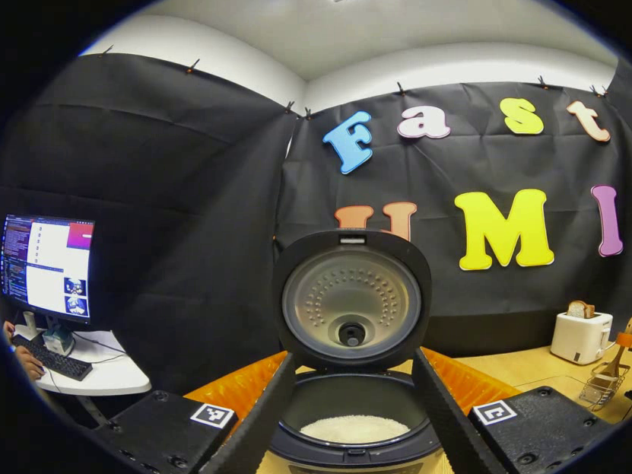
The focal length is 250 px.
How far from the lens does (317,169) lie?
1.078 m

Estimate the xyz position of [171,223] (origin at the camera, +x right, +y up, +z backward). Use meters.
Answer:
(-0.507, 0.061, -0.736)

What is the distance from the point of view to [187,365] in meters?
0.676

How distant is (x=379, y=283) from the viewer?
0.969 feet

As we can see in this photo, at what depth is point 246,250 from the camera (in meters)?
0.943

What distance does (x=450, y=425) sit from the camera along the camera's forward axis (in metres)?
0.055

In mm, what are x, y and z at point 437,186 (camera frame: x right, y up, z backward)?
(418, 208, -754)

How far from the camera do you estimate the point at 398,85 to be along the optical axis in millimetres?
932

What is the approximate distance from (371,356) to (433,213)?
2.053 ft

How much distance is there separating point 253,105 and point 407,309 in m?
1.166

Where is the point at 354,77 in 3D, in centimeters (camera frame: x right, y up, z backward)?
(22.4, 142.7, -149.0)

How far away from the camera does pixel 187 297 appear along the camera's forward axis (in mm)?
745

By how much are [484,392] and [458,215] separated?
754 mm

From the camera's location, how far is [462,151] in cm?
71.4

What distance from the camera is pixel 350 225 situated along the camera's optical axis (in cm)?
92.0

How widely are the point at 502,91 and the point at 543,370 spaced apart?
1176 millimetres

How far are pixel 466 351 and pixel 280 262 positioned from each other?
0.706 metres

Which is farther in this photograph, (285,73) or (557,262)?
(285,73)

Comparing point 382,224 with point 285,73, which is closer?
point 382,224

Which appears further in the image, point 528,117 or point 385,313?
point 528,117

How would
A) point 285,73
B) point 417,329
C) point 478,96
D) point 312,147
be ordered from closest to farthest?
point 417,329, point 478,96, point 312,147, point 285,73

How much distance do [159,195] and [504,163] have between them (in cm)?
118.5

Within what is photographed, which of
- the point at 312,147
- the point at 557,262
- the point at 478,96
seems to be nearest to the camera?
the point at 557,262
